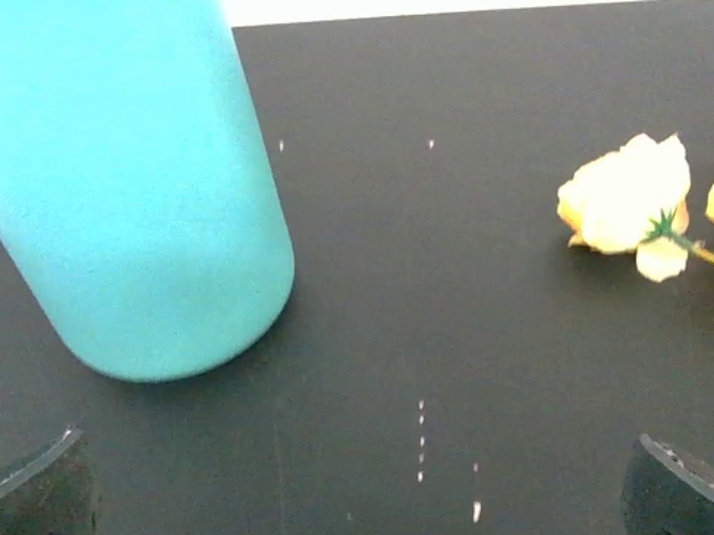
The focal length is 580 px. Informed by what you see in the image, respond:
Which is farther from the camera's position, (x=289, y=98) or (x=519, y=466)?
(x=289, y=98)

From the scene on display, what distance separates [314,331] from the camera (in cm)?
23.4

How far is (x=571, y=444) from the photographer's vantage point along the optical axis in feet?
0.626

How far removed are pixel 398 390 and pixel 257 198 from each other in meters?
0.086

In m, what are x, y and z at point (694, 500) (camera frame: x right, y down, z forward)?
(0.045, 0.031, 0.075)

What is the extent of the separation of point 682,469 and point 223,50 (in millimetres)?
156

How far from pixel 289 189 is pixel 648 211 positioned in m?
0.172

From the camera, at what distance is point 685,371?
20.7 centimetres

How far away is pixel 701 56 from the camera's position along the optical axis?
37.6 cm

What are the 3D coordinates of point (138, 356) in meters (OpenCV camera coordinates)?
(-0.077, 0.032, 0.202)

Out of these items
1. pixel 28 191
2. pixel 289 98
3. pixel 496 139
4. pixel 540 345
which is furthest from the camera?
pixel 289 98

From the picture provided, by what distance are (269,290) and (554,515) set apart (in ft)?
0.410

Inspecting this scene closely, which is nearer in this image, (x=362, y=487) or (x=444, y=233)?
(x=362, y=487)

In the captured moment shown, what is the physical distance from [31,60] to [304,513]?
14.8 centimetres

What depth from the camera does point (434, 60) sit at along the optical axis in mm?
399

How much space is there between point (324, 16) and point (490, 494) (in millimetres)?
397

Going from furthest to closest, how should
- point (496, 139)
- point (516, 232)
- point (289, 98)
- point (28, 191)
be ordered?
point (289, 98) > point (496, 139) > point (516, 232) > point (28, 191)

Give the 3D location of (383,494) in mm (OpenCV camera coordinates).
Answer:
(8, 73, 184)

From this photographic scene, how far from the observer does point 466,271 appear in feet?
0.829

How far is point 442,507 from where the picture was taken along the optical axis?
7.05 inches

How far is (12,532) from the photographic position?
0.073 m

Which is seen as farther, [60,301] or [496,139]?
[496,139]

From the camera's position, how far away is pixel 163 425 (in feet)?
0.683
